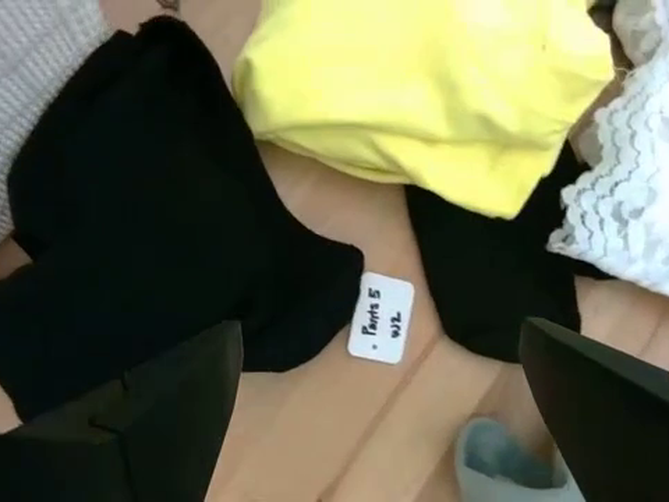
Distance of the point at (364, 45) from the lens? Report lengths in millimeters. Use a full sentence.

Measured from the camera, the point at (364, 45) is 222 mm away.

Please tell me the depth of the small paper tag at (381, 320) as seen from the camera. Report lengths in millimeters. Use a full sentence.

The small paper tag at (381, 320) has a depth from the camera of 275 mm.

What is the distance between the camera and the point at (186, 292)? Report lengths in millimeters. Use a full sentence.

The depth at the point at (186, 292) is 226 mm.

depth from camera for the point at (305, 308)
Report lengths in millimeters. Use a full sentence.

The distance from the camera to the point at (305, 308) is 253 mm.

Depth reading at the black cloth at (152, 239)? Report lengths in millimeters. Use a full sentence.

Looking through the camera, the black cloth at (152, 239) is about 219 mm away.

